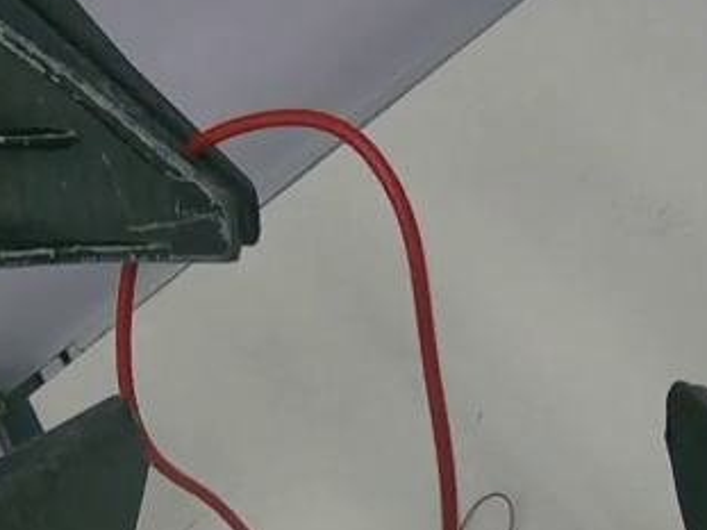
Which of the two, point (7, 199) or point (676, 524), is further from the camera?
point (676, 524)

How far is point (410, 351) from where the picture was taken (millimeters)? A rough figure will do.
650

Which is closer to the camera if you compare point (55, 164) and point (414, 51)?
point (55, 164)

